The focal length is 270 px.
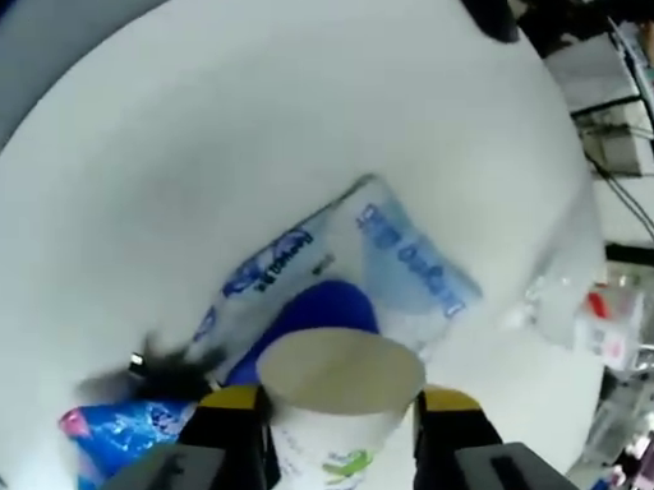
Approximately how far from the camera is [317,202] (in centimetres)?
15.2

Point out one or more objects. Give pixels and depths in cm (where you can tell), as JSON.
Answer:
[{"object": "white paper cup", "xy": [336, 435], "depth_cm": 7.5}, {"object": "clear-and-blue tissue packet", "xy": [406, 257]}]

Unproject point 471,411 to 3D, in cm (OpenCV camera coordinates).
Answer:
(5.0, 5.7, 7.1)

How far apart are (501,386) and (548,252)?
14.0 cm

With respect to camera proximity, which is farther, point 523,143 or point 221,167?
point 523,143

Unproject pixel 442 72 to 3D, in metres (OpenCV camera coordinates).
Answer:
(0.089, -0.140, 0.169)

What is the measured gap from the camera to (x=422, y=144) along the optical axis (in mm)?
166

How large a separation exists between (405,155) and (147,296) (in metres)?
0.181

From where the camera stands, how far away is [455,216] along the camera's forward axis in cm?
17.3

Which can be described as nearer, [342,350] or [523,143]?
[342,350]

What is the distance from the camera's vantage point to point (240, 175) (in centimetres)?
14.2

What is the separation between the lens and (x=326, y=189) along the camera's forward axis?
0.502 feet

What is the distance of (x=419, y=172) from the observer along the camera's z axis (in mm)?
165

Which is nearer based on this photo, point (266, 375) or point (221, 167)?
point (266, 375)

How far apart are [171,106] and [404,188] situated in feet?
0.509

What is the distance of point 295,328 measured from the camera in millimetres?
140

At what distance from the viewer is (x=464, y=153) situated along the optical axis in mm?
174

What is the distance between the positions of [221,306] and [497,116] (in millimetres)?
255
